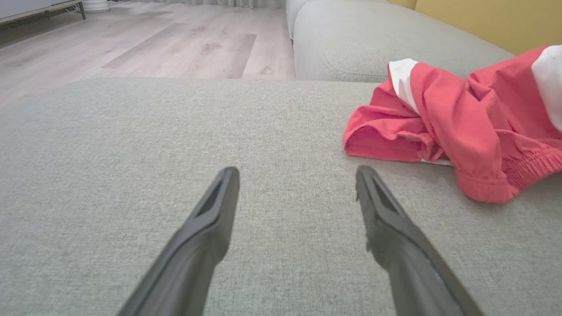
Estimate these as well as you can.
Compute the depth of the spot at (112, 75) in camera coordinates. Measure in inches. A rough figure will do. 56
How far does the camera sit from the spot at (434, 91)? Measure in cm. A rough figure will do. 22
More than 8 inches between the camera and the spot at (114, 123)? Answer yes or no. yes
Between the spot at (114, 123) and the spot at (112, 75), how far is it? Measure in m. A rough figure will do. 1.35
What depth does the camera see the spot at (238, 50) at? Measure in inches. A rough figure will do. 73
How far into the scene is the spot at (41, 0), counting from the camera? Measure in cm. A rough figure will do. 198
